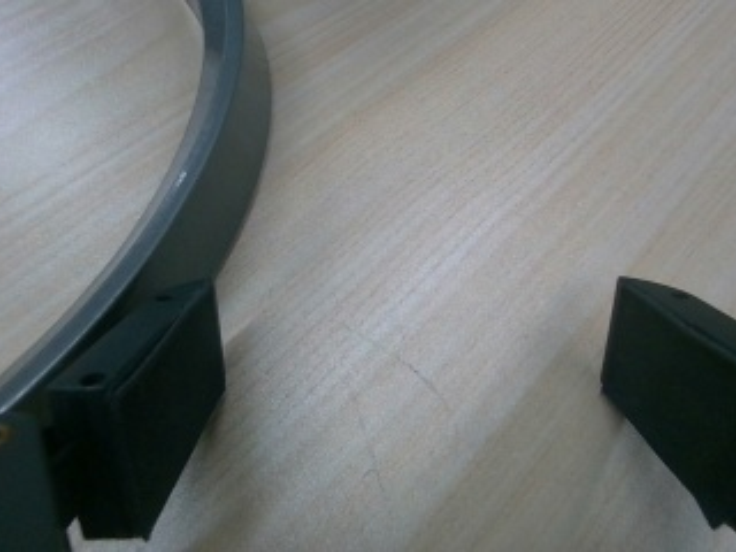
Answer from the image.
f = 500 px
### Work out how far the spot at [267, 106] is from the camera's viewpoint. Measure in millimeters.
The camera depth at the spot at [267, 106] is 139 mm.

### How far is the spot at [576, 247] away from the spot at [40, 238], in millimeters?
The 3D distance between the spot at [576, 247] and the spot at [40, 238] comes to 130 mm.

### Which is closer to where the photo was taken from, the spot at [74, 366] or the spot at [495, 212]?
Comparing the spot at [74, 366] and the spot at [495, 212], the smaller distance from the camera belongs to the spot at [74, 366].

